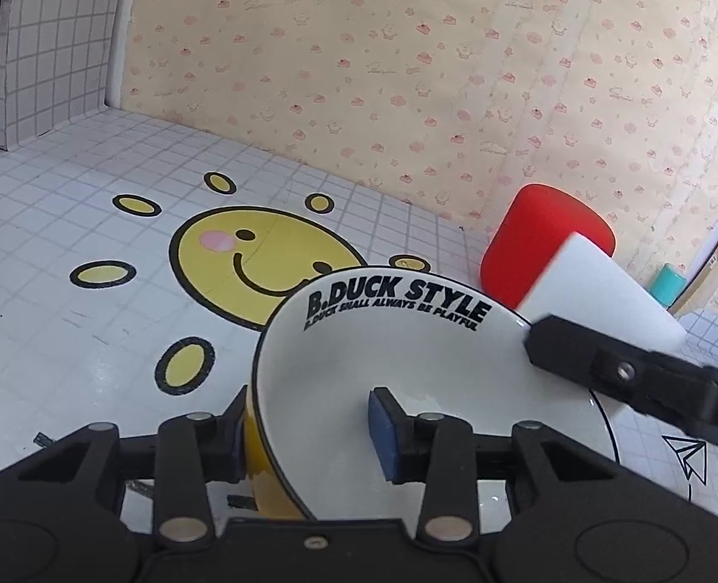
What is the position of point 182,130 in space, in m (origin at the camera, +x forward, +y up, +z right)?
(0.364, 0.146, -0.156)

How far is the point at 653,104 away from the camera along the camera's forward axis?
11.68 inches

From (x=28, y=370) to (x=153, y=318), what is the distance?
0.063m

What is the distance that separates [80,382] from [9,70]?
250 millimetres

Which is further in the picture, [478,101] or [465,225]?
[465,225]

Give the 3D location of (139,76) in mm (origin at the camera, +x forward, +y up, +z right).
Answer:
(350, 203, -200)

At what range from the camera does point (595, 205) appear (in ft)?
1.191

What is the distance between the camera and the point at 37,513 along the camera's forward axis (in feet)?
0.164

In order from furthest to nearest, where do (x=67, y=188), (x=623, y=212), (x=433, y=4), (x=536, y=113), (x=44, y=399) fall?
(x=623, y=212) > (x=536, y=113) > (x=433, y=4) > (x=67, y=188) > (x=44, y=399)

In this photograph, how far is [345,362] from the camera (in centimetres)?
14.6

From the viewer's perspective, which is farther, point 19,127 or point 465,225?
point 465,225

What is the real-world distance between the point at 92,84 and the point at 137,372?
31.6 cm

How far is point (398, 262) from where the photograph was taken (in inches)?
11.83

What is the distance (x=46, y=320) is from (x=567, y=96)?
380 mm

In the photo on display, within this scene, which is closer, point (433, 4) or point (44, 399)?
point (44, 399)

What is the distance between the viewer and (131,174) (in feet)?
0.909

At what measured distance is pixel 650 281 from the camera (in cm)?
39.0

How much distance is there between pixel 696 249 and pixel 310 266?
1.266 feet

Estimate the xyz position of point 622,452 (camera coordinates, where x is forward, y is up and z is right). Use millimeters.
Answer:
(220, -93, 158)

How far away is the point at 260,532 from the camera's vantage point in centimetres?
6.0

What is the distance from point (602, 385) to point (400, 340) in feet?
0.244

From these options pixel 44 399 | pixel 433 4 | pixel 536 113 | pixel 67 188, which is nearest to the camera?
pixel 44 399

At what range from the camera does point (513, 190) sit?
0.369 m
